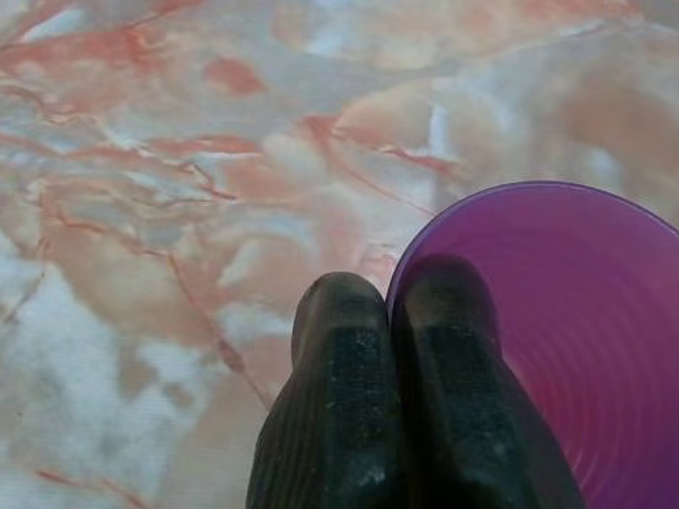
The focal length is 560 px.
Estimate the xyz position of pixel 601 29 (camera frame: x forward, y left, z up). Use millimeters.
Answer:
(296, -139, 120)

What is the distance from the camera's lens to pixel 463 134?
243 mm

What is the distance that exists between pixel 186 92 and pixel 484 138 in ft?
0.423

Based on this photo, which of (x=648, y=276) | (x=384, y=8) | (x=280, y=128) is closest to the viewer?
(x=648, y=276)

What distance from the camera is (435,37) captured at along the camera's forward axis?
27.5cm

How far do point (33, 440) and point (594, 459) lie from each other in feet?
0.501

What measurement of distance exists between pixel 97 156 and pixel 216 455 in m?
0.123

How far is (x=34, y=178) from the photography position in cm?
20.6

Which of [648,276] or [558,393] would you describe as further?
[558,393]

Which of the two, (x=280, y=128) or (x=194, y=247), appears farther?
(x=280, y=128)

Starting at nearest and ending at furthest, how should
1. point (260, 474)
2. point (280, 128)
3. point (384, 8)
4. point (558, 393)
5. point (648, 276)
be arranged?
1. point (260, 474)
2. point (648, 276)
3. point (558, 393)
4. point (280, 128)
5. point (384, 8)

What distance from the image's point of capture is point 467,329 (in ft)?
0.248

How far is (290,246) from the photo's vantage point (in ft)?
0.667

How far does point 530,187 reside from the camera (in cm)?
12.0

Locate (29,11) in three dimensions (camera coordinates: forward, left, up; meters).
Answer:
(0.252, 0.138, 0.108)

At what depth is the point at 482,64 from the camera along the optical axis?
0.882ft

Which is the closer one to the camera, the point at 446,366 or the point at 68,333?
the point at 446,366

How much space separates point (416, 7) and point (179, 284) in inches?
7.48

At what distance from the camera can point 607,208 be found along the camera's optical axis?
0.117 m

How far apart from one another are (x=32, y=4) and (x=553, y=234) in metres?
0.251

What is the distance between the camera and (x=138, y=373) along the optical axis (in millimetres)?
174

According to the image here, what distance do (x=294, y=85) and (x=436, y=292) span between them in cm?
18.0

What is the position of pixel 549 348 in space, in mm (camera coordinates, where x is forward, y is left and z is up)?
(140, -54, -24)
